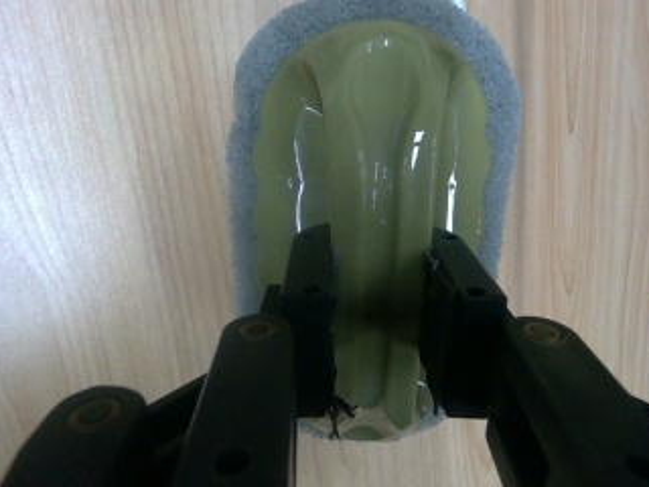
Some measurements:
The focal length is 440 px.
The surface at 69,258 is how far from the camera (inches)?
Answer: I'd say 7.0 inches.
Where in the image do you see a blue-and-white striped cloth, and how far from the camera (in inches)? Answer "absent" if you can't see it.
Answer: absent
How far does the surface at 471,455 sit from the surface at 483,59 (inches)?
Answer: About 9.6 inches apart.
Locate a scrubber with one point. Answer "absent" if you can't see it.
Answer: 372,203
